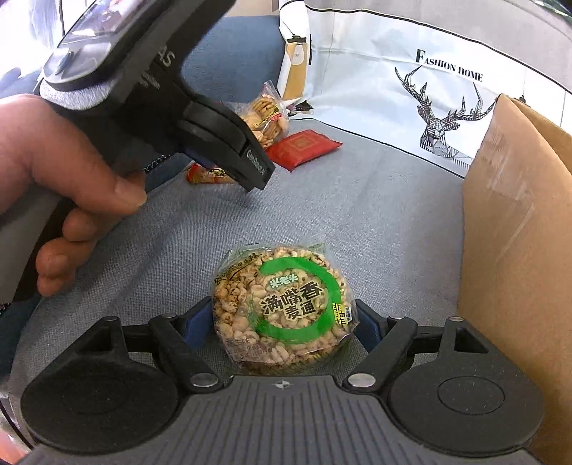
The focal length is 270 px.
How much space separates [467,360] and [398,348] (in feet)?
0.073

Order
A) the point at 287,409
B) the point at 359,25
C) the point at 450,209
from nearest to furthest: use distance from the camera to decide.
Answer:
the point at 287,409, the point at 450,209, the point at 359,25

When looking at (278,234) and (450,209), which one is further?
(450,209)

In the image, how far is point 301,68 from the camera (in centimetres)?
37.5

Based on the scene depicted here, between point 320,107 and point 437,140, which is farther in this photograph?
point 320,107

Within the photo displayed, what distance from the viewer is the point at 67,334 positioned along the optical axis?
0.135m

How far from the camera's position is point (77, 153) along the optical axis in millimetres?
85

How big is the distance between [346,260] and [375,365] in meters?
0.138

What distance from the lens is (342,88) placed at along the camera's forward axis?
1.354ft

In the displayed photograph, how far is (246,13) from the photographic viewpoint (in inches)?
23.10

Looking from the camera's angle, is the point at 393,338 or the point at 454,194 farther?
the point at 454,194

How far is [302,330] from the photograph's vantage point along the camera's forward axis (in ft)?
0.332

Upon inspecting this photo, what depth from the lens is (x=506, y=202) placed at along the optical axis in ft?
0.469

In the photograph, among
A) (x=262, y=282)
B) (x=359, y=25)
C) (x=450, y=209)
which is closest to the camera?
(x=262, y=282)

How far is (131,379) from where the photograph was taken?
2.02 inches

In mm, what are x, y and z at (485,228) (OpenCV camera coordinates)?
(165, -10, 173)

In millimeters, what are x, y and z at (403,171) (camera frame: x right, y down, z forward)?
(141, -80, 285)

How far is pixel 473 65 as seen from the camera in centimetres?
30.2

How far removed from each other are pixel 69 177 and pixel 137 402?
0.098 metres

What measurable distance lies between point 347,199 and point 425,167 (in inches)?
5.54

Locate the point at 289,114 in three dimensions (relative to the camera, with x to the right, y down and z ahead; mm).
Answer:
(9, -202, 397)

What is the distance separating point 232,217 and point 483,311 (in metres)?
0.206

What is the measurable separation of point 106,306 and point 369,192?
25.3 centimetres
